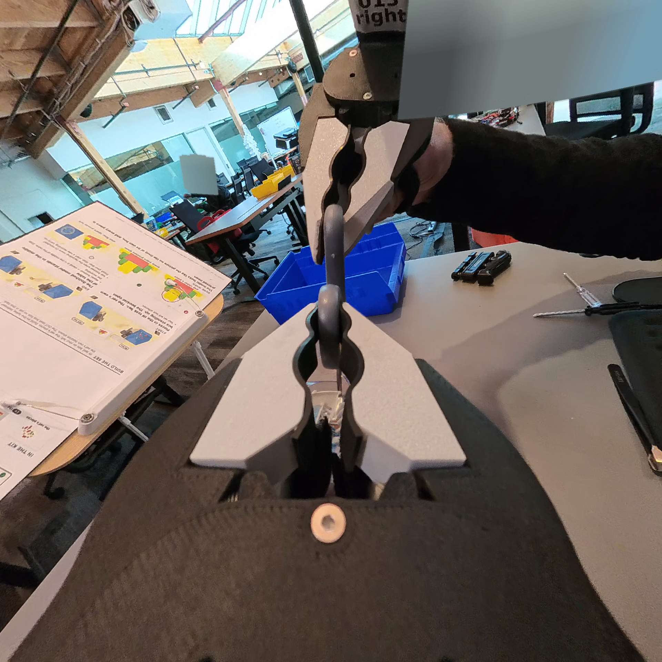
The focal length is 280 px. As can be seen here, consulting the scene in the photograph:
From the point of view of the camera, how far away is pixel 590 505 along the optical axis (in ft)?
0.77

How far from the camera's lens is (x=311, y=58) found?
115.9 centimetres

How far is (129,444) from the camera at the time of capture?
186.7 cm

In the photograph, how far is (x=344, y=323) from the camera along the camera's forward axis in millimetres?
116

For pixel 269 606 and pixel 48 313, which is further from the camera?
pixel 48 313

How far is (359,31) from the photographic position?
0.19m

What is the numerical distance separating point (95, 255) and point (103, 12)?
5.94 m

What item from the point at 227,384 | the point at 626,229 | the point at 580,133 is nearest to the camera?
the point at 227,384

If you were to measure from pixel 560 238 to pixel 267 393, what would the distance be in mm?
358

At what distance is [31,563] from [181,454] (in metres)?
2.35

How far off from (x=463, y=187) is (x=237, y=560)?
1.038 feet

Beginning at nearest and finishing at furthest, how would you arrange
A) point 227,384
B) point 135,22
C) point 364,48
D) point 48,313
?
point 227,384 < point 364,48 < point 48,313 < point 135,22

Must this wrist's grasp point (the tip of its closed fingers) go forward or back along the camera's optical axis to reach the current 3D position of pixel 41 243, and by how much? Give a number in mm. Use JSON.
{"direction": "forward", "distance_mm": 280}

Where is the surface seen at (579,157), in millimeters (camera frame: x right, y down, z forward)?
(232, -162, 259)

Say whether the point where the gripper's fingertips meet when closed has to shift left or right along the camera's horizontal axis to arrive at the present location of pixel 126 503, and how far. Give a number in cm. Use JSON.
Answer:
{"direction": "left", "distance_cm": 4.1}

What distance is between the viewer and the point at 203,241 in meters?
2.42

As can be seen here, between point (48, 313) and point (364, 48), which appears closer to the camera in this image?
point (364, 48)

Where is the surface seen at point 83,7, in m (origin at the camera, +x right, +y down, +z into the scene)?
(-3.239, -4.236, 3.636)

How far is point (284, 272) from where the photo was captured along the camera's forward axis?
702mm

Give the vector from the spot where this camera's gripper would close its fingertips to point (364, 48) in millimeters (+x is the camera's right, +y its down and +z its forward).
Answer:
(23, -181, 42)

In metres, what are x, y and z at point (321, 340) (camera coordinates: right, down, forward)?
(-0.004, 0.004, 0.125)

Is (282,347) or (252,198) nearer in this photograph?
(282,347)

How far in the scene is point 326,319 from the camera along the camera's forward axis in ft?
0.40

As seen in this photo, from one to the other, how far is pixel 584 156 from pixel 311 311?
0.32m

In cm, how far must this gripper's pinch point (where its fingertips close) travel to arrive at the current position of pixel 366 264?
56.8

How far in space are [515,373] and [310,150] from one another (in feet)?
1.13

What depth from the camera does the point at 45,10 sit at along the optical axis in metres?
3.33
